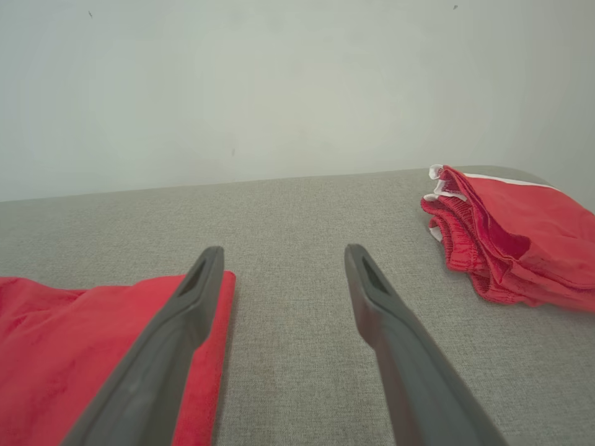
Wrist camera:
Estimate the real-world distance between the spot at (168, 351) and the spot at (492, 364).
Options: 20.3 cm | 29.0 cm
20.3 cm
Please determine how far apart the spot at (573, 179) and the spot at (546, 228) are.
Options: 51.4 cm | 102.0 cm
51.4 cm
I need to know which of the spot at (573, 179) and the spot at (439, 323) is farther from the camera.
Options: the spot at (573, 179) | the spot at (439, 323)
the spot at (573, 179)
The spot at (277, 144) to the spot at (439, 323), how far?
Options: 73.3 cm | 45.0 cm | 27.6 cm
45.0 cm
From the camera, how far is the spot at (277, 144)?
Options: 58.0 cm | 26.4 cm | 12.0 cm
58.0 cm
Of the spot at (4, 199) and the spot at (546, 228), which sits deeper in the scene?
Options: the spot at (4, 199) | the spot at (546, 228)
the spot at (4, 199)
